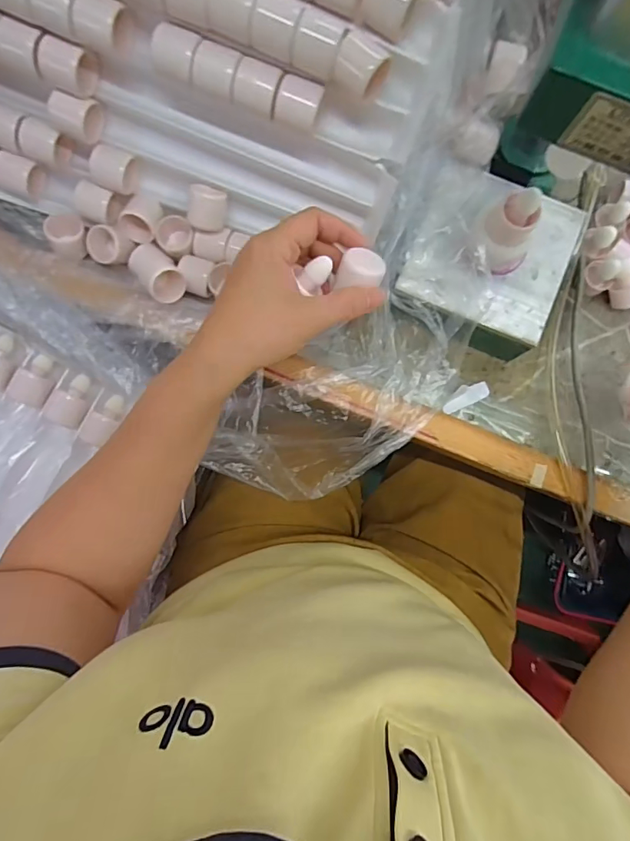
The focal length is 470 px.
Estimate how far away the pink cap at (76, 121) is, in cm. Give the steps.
Edge pixels: (47, 110), (104, 125)
Actual size ≈ 4.4 cm
Size in pixels = sqrt((104 - 47)^2 + (125 - 110)^2) = 59 px
Distance = focal length * actual size / size in pixels = 470 * 4.4 / 59 = 35.1 cm
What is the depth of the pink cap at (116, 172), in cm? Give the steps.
Edge pixels: (88, 160), (139, 179)
Actual size ≈ 4.3 cm
Size in pixels = sqrt((139 - 88)^2 + (179 - 160)^2) = 54 px
Distance = focal length * actual size / size in pixels = 470 * 4.3 / 54 = 37.4 cm
